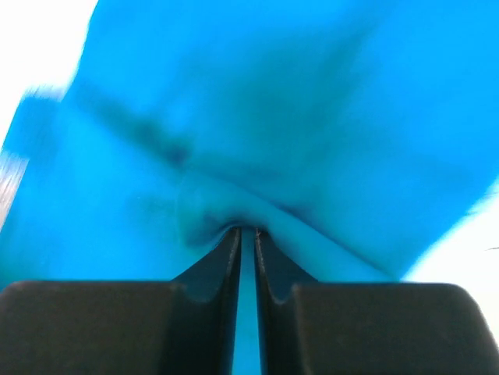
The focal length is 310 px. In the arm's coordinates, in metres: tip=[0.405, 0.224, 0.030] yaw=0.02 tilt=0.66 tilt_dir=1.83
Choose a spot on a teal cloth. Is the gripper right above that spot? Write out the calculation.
Teal cloth: at (331, 125)
Spot straight below the gripper: (248, 228)
Offset right in the image ≈ 0.038 m
Offset up in the image ≈ 0.049 m
Image right, in the arm's axes = (cos(yaw), sin(yaw)) = (cos(0.02), sin(0.02)) = (1.000, 0.020)
Image up, in the arm's axes = (-sin(yaw), cos(yaw)) = (-0.020, 1.000)
Move = offset right · image right + offset up · image up = 0.038 · (1.000, 0.020) + 0.049 · (-0.020, 1.000) = (0.037, 0.050) m
Goal = tip + move = (0.405, 0.224) + (0.037, 0.050) = (0.442, 0.274) m
Length of the move = √(0.037² + 0.050²) = 0.062 m
Lined up (within 0.02 m)? 0.062 ≥ 0.02, so no
